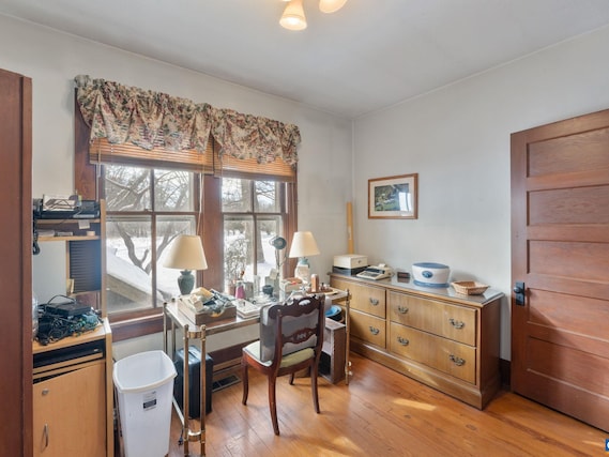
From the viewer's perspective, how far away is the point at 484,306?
2.24 metres

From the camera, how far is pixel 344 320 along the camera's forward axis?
317cm

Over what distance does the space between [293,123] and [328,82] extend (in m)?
0.57

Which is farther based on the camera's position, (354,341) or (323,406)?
(354,341)

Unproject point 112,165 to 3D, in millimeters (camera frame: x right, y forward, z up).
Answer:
(-1408, 2135, 464)

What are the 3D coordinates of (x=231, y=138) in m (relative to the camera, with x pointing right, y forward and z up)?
(-0.65, 2.62, 0.80)

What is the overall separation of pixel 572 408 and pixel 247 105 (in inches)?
139

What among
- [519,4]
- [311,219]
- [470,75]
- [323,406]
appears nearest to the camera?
[519,4]

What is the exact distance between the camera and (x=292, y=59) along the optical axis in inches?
92.1

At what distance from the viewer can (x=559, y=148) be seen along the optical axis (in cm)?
215

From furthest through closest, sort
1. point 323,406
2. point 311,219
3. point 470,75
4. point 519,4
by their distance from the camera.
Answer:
1. point 311,219
2. point 470,75
3. point 323,406
4. point 519,4

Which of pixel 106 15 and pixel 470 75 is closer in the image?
pixel 106 15

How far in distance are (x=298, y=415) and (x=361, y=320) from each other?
47.7 inches

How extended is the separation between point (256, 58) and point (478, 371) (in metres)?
2.95

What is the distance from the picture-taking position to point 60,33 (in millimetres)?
1944

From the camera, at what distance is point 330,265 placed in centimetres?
355

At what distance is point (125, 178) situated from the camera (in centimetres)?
224

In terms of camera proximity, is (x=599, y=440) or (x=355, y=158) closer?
(x=599, y=440)

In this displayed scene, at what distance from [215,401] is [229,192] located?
177 centimetres

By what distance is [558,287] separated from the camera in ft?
7.10

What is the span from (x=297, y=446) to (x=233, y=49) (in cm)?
277

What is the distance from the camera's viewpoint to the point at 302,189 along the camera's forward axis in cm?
326

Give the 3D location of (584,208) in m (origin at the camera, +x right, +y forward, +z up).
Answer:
(1.92, 2.05, 0.14)
